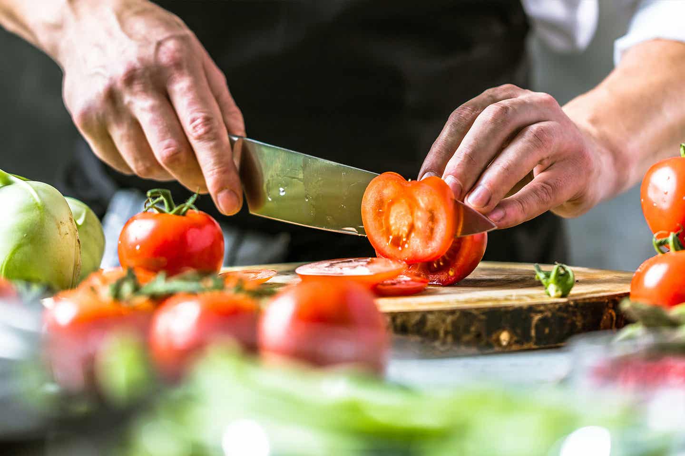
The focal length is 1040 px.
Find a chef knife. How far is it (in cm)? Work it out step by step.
Location: (314, 191)
Edge pixels: (240, 170), (493, 228)
Span in the image = sqrt((493 - 240)^2 + (228 - 170)^2) = 260 px
True span: about 21.2 cm
Distance = focal length * true span / span in the image = 1040 * 21.2 / 260 = 84.8 cm
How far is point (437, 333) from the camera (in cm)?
66.3
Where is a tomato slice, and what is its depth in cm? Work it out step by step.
Location: (353, 270)
Edge pixels: (295, 271), (406, 267)
Span in the image = sqrt((406 - 295)^2 + (271 - 267)^2) = 111 px
True span: about 7.9 cm
Distance = focal length * true span / span in the image = 1040 * 7.9 / 111 = 74.0 cm
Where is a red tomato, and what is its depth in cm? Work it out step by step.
Location: (325, 325)
Edge pixels: (259, 318), (386, 332)
Span in the image = sqrt((386 - 259)^2 + (332 - 318)^2) = 128 px
True span: about 6.1 cm
Distance = focal length * true span / span in the image = 1040 * 6.1 / 128 = 49.6 cm
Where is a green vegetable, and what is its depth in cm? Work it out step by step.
Location: (88, 236)
Edge pixels: (81, 202), (94, 271)
Span in the image = sqrt((94 - 81)^2 + (271 - 202)^2) = 70 px
True span: about 5.8 cm
Distance = focal length * true span / span in the image = 1040 * 5.8 / 70 = 86.2 cm
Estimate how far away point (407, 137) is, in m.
1.045
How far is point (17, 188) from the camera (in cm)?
73.4
